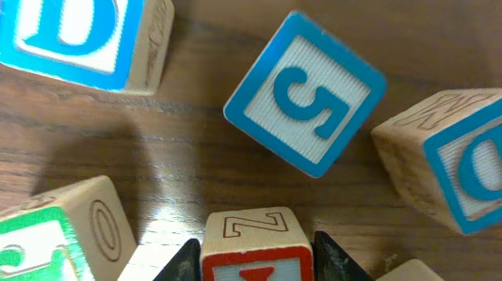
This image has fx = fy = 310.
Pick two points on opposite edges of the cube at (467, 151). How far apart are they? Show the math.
Physical span ≈ 4.1 cm
Opposite edges: (439, 93), (501, 219)
Apparent span = √((501 - 439)² + (219 - 93)²) = 140 px
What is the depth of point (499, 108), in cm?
7.6
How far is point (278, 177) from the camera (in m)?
0.108
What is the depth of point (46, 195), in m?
0.095
